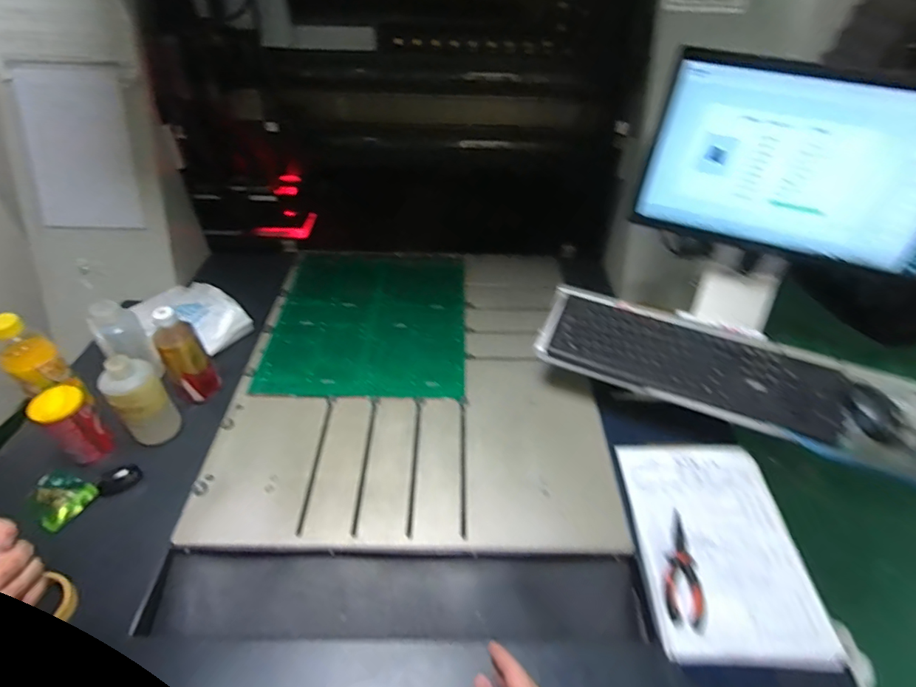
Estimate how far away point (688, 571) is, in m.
0.663
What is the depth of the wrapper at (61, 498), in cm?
72.7
